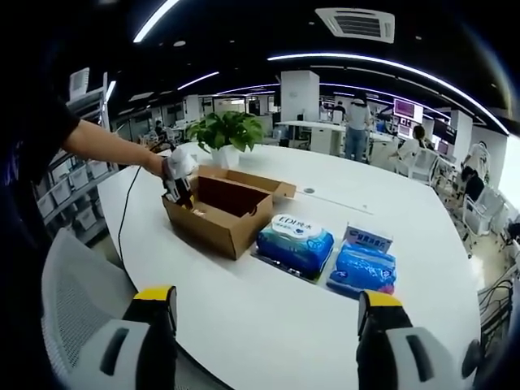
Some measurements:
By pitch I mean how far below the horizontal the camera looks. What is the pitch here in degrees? 28
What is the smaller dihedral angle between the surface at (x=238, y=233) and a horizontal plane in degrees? 89
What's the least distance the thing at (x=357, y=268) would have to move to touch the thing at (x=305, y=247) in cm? 2.0
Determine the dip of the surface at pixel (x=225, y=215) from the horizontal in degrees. 3
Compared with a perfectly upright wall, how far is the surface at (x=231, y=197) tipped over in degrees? 6
